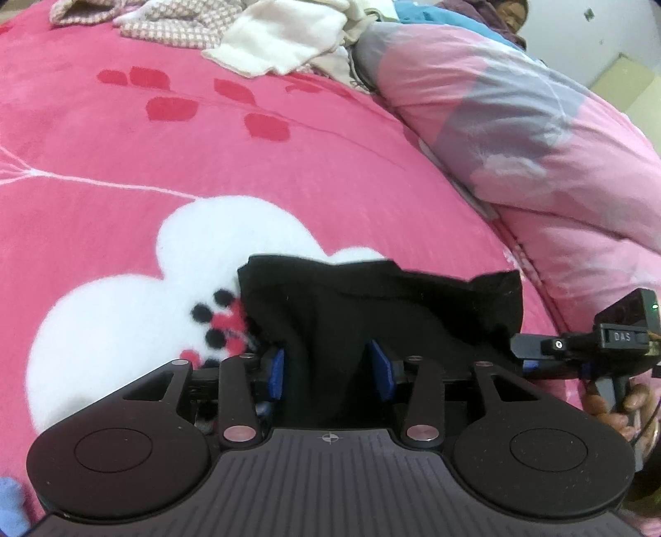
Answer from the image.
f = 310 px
Question: At what distance from the camera does the surface at (444,189) appear? No need to be exact. Spell it out.
Answer: fifteen inches

Question: Which is farther away in this picture, the surface at (269,294) or the surface at (183,451)?
Answer: the surface at (269,294)

Question: What's the depth to the surface at (298,269)? No need to be exact. Spell it out.
Answer: six inches

Question: Determine whether the surface at (390,18) is positioned farther from the camera than the surface at (543,231). (Y/N)
Answer: Y

Question: Determine the distance from the surface at (269,294) to the surface at (543,231). No need to be exact. Spell it out.
Answer: fifteen inches

Question: How much distance separates the camera from the surface at (109,381)? No need to be exact. Spell it out.
Answer: four inches

